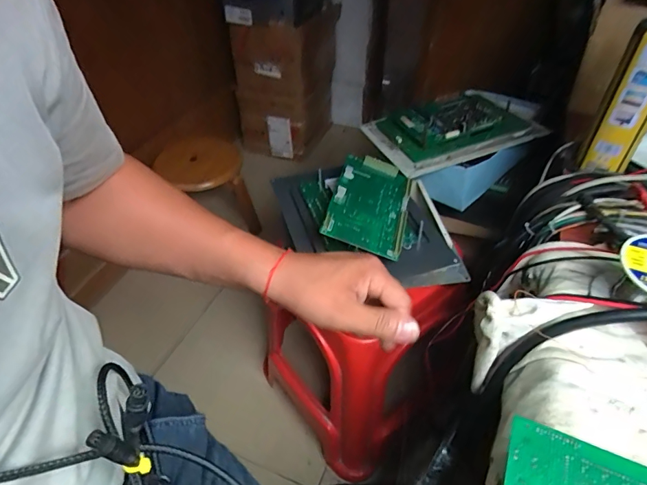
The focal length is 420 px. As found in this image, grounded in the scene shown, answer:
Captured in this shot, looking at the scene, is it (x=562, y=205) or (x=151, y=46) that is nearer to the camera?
(x=562, y=205)

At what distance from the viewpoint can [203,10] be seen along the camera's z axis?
5.320ft

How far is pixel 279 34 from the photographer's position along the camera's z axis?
4.390 feet

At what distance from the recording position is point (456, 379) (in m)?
0.814

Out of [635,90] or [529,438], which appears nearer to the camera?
[529,438]

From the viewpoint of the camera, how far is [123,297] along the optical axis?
0.592 m

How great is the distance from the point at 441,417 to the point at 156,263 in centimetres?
67.9

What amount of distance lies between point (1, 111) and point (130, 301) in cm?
45.5

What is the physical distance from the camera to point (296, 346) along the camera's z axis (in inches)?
38.91

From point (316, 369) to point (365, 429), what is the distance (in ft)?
0.619

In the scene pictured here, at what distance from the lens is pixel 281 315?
0.984 m

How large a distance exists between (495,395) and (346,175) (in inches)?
19.48

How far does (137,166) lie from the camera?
379 mm

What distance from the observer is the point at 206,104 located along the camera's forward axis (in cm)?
180.8

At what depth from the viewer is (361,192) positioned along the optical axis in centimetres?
65.5

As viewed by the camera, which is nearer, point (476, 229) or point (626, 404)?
point (626, 404)

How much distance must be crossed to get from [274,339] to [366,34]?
132.2cm

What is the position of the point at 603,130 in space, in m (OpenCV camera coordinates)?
(0.375, -0.150, 0.546)

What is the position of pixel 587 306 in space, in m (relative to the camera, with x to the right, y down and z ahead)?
(0.242, 0.058, 0.375)

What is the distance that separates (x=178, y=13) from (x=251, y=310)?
133.6 cm

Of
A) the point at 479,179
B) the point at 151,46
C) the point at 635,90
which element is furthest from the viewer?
the point at 151,46

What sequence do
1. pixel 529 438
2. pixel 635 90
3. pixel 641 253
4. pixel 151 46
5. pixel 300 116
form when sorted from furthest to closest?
pixel 151 46
pixel 300 116
pixel 635 90
pixel 641 253
pixel 529 438

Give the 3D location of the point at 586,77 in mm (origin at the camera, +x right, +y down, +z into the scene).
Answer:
(467, -292, 725)
